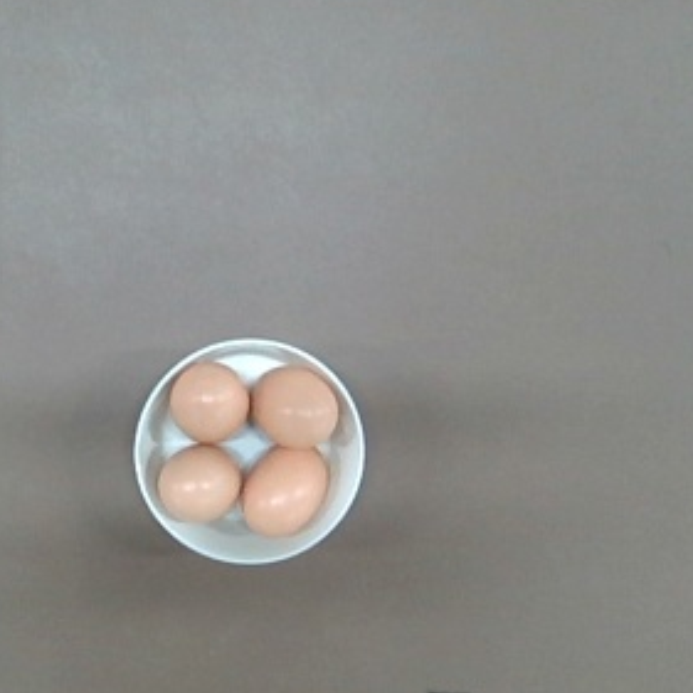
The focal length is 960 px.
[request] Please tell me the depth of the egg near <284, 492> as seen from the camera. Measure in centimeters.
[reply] about 50.1 cm
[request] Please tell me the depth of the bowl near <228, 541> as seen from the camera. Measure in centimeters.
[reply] about 51.4 cm
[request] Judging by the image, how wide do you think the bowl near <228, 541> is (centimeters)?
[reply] about 12.2 cm
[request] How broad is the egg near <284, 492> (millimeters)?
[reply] about 40 mm
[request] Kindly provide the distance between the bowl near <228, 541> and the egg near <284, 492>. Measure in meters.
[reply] about 0.043 m
